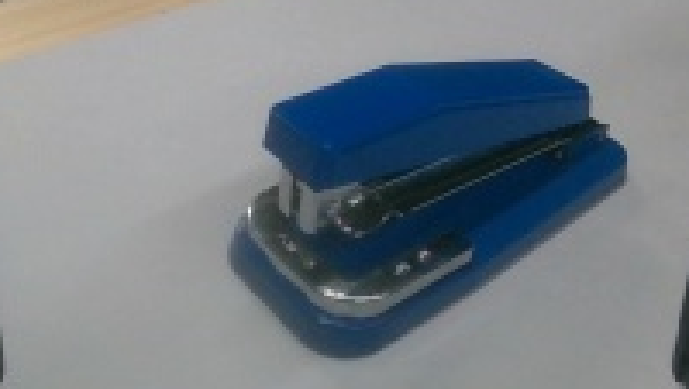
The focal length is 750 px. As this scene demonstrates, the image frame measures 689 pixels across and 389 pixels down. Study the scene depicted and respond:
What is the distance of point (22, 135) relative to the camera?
25.8cm

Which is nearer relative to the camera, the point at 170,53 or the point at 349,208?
the point at 349,208

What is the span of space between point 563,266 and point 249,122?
0.391 feet

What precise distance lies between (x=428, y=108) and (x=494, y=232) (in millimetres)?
51

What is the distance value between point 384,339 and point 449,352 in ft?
0.059

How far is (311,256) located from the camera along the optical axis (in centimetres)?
19.8

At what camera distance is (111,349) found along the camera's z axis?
0.191 metres

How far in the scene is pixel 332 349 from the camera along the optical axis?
19.4 cm

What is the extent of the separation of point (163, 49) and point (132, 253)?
0.401 ft

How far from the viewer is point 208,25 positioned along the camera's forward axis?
1.080 feet

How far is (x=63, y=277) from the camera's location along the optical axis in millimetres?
208

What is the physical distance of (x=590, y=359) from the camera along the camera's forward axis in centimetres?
20.4

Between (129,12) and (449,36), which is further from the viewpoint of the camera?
(129,12)

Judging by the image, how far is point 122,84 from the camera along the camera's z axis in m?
0.289

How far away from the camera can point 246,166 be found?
10.00 inches

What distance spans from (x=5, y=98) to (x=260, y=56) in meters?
0.103

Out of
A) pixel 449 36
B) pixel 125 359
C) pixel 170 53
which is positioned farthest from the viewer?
pixel 449 36

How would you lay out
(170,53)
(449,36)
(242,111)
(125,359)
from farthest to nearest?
1. (449,36)
2. (170,53)
3. (242,111)
4. (125,359)

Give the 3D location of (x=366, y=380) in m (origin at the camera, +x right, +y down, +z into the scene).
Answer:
(0.005, 0.047, 0.191)

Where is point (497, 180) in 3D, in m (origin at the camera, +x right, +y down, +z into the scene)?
(0.045, -0.004, 0.229)

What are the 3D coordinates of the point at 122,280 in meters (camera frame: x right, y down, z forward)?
(-0.064, 0.025, 0.209)

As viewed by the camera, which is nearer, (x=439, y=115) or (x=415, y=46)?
(x=439, y=115)

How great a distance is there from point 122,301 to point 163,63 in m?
0.131
